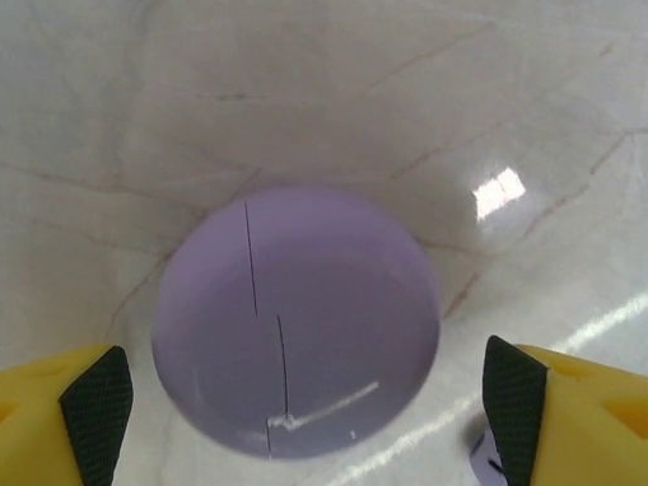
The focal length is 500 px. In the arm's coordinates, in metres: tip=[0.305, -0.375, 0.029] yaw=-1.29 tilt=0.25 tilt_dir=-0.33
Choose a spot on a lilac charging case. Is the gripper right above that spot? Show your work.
Lilac charging case: pixel (295, 326)
Where the gripper would land: (308, 371)
Error right in the picture: about -0.004 m
Error up in the picture: about 0.017 m
Picture right, in the arm's axes = (cos(yaw), sin(yaw)) = (cos(-1.29), sin(-1.29)) = (0.277, -0.961)
Picture up, in the arm's axes = (-sin(yaw), cos(yaw)) = (0.961, 0.277)
Move = error right * picture right + error up * picture up = -0.004 * (0.277, -0.961) + 0.017 * (0.961, 0.277) = (0.015, 0.009) m
Goal = tip + move = (0.305, -0.375) + (0.015, 0.009) = (0.320, -0.366) m
Distance to move = sqrt(0.015^2 + 0.009^2) = 0.017 m
Lined up (within 0.02 m)? 0.017 < 0.02, so yes
